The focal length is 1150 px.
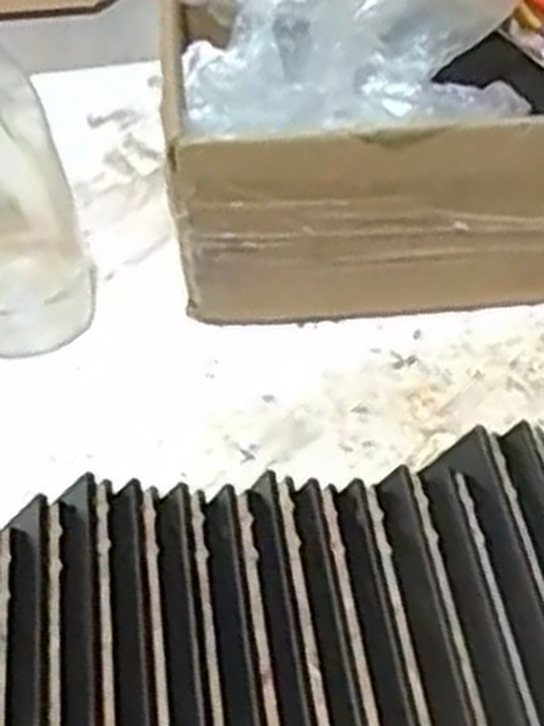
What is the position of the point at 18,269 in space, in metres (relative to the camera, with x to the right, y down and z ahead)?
(-0.142, -0.052, 0.649)

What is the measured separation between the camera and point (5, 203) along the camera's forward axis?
634mm

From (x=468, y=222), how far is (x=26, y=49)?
41.5cm

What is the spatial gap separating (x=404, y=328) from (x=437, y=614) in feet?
0.70

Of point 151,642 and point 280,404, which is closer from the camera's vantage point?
point 151,642

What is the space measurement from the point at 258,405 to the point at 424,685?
0.21m

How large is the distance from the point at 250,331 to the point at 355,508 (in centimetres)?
17.5

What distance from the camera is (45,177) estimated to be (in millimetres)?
606

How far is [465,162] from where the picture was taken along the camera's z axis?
578 mm

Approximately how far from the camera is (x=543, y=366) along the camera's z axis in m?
0.63

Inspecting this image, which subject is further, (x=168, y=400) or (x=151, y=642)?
(x=168, y=400)

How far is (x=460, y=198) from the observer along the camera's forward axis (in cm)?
59.5

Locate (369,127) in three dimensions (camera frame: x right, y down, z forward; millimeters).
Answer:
(47, -114, 560)

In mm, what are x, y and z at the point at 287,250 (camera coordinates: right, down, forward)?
(8, -60, 614)

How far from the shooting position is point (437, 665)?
0.46 metres

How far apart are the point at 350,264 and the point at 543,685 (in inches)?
10.23

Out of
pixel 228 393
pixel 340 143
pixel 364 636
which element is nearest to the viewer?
pixel 364 636

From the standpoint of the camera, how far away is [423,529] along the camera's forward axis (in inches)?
19.94

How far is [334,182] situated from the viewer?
1.909ft

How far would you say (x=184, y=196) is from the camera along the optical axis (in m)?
0.59

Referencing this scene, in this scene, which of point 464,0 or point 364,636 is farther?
point 464,0

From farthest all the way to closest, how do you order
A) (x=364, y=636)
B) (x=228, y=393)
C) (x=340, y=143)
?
(x=228, y=393), (x=340, y=143), (x=364, y=636)

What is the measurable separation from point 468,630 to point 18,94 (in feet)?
1.09
